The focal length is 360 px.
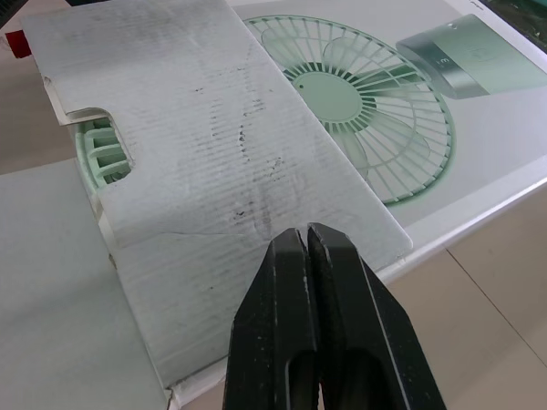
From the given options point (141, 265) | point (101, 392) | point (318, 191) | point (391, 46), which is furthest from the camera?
point (391, 46)

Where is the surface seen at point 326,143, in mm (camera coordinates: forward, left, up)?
(128, -19, 22)

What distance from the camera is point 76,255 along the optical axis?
0.568ft

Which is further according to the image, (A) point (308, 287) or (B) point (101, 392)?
(B) point (101, 392)

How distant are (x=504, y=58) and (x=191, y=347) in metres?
0.210

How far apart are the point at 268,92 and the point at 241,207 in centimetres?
5.1

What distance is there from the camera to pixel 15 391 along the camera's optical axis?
0.140 metres

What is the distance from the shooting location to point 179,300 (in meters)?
0.093

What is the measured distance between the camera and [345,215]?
0.115m

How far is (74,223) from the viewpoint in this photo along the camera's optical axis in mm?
182

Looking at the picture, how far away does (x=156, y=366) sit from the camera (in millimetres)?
84

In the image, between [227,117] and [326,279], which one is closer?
[326,279]

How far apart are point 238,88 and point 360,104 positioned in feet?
0.172

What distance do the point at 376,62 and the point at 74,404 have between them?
7.72 inches

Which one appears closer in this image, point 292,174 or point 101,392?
point 292,174

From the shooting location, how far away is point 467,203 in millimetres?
132

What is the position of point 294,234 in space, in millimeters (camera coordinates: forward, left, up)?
(97, -6, -8)

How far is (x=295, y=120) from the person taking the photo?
132 mm

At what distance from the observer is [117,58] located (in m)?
0.133

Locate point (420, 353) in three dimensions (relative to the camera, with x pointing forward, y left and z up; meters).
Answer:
(0.061, -0.025, -0.025)

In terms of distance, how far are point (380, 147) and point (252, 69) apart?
0.059 m

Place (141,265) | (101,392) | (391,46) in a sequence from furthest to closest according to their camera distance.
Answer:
(391,46)
(101,392)
(141,265)
